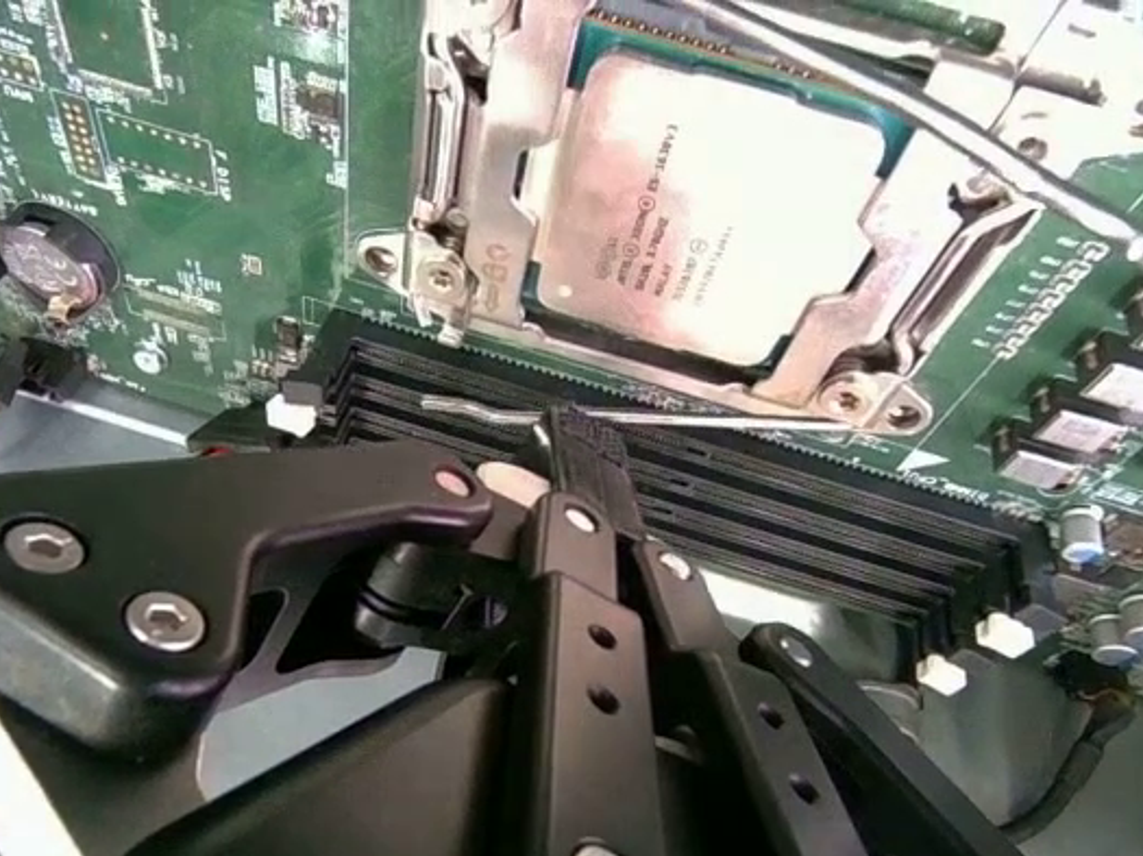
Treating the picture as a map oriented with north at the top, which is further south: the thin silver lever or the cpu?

the thin silver lever

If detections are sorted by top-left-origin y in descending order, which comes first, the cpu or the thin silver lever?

the thin silver lever

